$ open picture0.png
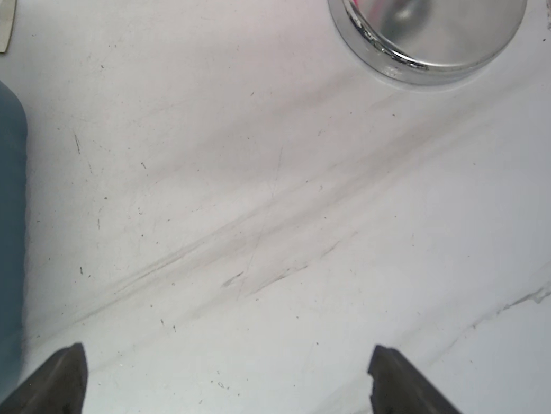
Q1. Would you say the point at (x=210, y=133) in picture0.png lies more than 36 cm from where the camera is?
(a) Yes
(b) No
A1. b

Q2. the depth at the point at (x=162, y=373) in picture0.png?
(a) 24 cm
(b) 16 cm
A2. a

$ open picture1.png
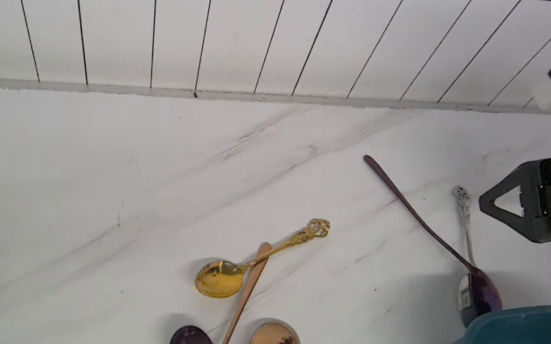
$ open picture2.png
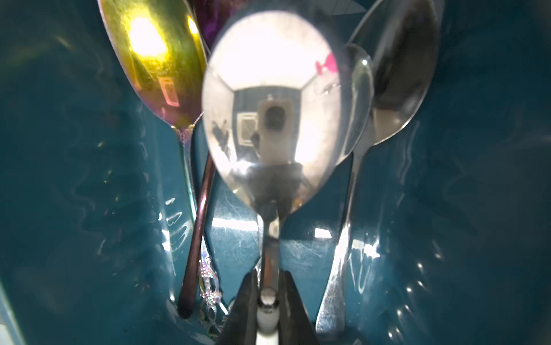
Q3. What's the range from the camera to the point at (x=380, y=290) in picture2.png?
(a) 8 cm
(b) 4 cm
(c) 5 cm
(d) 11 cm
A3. d

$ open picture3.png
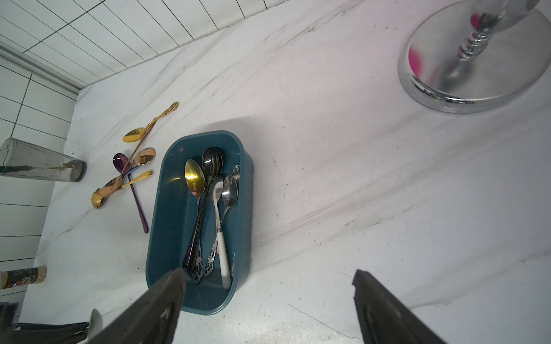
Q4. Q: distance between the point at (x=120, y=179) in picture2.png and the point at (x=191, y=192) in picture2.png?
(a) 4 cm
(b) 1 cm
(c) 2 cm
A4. a

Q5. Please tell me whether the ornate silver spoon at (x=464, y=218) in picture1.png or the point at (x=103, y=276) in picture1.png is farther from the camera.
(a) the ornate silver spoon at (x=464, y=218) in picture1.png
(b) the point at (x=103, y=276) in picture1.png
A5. a

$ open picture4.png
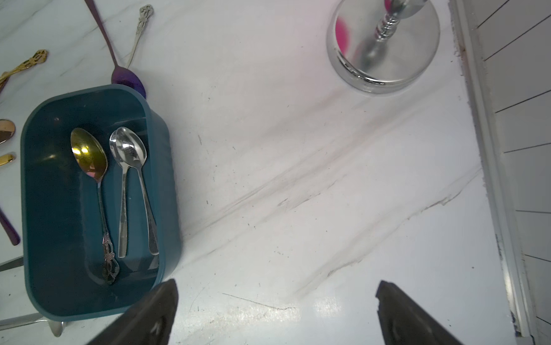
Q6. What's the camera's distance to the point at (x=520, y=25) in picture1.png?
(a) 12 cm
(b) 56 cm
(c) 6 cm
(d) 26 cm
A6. b

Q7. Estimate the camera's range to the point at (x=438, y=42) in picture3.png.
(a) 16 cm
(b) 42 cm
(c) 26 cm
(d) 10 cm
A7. c

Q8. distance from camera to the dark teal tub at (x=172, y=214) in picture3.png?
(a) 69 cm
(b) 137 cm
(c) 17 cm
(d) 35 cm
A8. d

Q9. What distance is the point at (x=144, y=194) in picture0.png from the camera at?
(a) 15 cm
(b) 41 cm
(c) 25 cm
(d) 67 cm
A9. c

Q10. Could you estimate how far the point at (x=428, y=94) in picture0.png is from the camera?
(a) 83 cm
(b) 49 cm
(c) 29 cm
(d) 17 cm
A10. c

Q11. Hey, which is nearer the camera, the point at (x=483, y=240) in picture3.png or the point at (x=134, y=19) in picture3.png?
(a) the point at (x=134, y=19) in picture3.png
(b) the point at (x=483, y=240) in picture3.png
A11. b

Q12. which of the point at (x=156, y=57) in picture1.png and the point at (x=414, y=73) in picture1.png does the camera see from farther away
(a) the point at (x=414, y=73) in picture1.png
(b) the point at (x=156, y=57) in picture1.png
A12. a

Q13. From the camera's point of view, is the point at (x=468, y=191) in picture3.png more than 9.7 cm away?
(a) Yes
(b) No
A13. a

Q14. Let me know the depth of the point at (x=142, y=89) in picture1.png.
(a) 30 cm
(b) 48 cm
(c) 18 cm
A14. b

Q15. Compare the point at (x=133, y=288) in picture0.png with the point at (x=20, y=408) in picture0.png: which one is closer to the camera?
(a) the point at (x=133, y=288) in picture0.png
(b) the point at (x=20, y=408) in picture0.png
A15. b

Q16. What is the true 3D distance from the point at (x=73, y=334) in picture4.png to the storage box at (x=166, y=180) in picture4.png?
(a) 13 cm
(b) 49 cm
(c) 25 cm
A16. c

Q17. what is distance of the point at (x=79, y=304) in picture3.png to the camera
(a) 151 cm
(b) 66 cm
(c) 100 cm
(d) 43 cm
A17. d

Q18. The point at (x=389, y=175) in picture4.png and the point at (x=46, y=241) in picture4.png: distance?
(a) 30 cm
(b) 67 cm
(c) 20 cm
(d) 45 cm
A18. d

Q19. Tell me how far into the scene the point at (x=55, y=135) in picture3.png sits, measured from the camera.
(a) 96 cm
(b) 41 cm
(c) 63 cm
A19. c

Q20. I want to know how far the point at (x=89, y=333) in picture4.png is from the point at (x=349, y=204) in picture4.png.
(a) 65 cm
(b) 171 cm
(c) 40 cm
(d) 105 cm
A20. c

